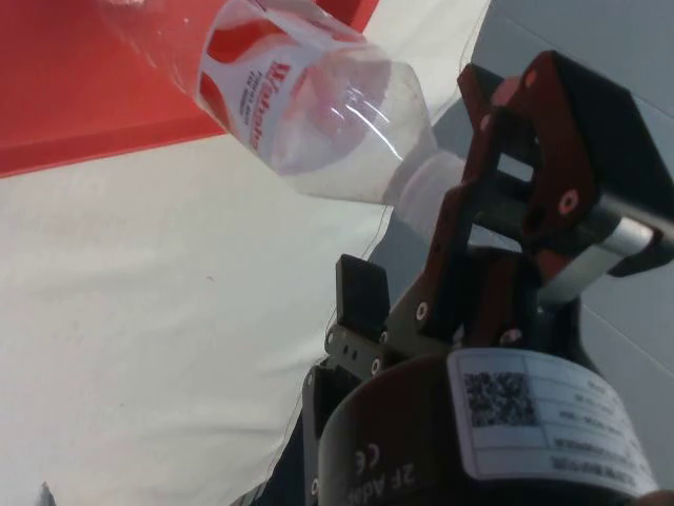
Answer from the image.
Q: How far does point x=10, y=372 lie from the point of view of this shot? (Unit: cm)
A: 48.3
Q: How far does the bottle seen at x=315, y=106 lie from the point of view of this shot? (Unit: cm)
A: 24.7
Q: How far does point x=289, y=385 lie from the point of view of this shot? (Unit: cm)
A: 93.1
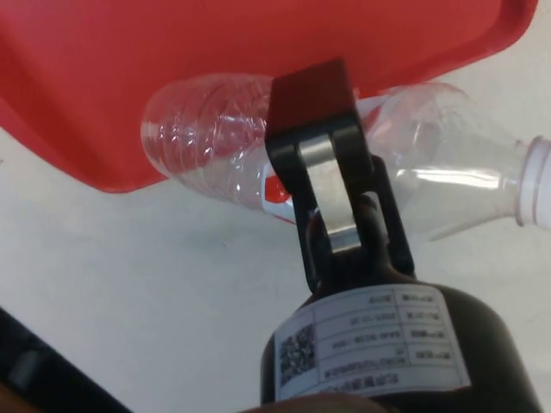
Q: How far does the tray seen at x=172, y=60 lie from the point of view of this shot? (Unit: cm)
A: 38.0
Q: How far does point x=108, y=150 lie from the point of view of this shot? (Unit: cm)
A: 43.6
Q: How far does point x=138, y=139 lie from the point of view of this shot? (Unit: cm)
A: 42.7
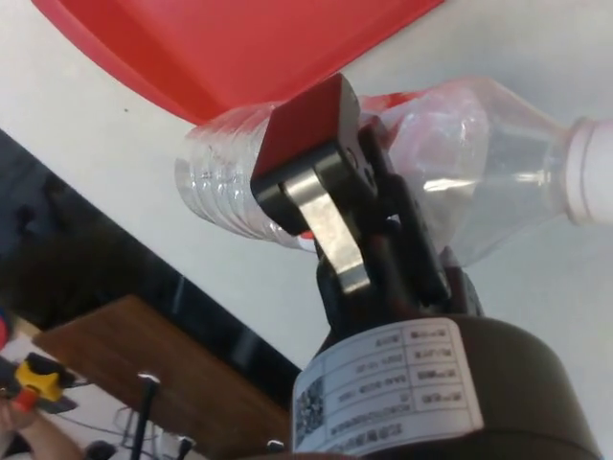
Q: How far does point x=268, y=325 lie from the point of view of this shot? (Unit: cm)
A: 69.2
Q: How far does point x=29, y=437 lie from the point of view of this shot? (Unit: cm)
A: 149.4
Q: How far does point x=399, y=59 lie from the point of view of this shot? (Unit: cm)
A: 37.8
